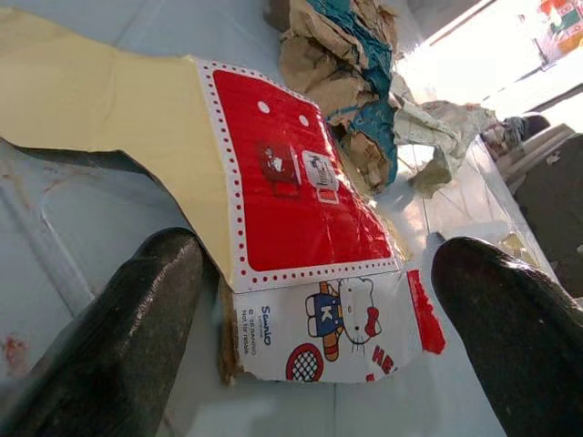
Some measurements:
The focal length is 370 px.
Who's closer to the camera, point (148, 322) or the carton at (291, 228)? Reply in plain English.
Point (148, 322) is the nearer one.

Who's closer to the camera, point (57, 218) or point (395, 116)? Reply in plain English.
Point (57, 218) is the nearer one.

Who's closer to the camera, point (316, 67) or point (35, 22)? Reply in plain English.
Point (35, 22) is the nearer one.

Camera-to-point (153, 276) range? Reply in plain English.
2.9 inches.

Point (183, 309) is how far from the camera? Reply in plain English.
Approximately 3.2 inches.

Between point (57, 218) and the carton at (291, 228), what's the distance? Reply in plain English.
Just about 2.4 inches.

